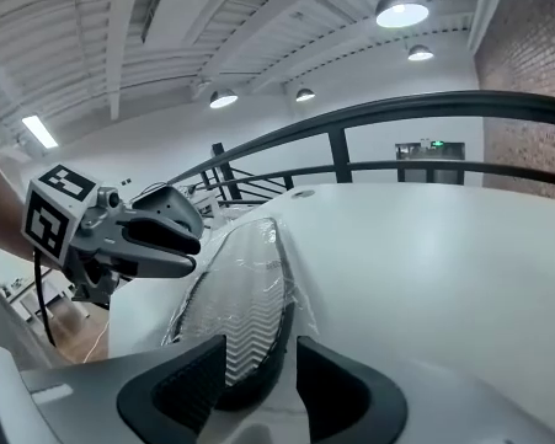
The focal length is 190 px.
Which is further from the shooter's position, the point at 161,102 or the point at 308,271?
the point at 161,102

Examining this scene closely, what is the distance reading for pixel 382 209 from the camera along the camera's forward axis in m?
0.303

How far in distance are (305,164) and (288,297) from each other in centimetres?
522.7

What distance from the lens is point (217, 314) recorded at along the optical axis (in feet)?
0.460

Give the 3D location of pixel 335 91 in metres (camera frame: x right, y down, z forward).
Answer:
(1.635, -3.640, 4.650)

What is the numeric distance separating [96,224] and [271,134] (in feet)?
3.132

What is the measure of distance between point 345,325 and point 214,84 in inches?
216.99

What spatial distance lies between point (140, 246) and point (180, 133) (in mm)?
4507

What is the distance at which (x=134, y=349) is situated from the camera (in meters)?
0.142

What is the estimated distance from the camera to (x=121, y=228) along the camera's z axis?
0.166 metres

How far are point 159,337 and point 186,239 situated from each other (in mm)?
120

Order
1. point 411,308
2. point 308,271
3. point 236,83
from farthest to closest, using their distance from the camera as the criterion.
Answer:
point 236,83 > point 308,271 > point 411,308

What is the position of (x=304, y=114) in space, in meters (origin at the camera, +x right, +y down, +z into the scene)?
(0.877, -3.365, 5.532)

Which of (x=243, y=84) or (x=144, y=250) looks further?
(x=243, y=84)

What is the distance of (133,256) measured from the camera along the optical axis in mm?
148

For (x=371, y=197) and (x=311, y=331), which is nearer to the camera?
(x=311, y=331)

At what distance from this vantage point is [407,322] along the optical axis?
0.378ft

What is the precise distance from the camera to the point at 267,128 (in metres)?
5.097

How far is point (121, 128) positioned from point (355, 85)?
5.549m

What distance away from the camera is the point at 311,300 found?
0.541 ft

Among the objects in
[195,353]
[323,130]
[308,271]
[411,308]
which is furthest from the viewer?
[323,130]

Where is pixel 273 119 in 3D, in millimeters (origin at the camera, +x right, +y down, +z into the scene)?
(-72, -3009, 5213)

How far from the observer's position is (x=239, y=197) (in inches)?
137.30
